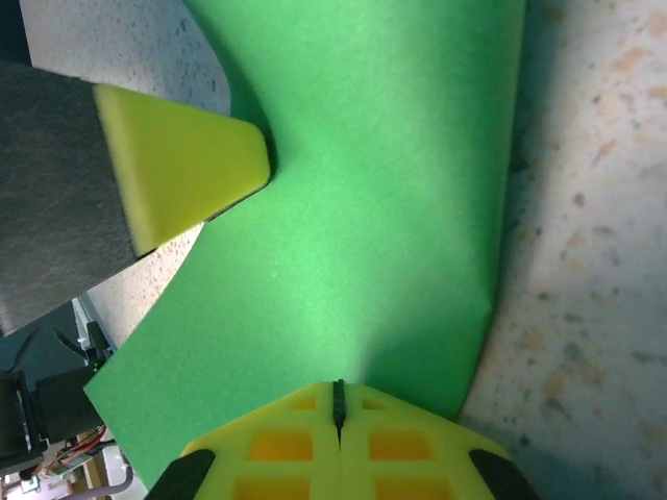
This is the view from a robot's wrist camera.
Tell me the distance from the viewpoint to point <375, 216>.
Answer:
3.1 inches
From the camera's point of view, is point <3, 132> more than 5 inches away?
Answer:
no
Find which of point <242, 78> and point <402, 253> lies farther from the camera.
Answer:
point <242, 78>
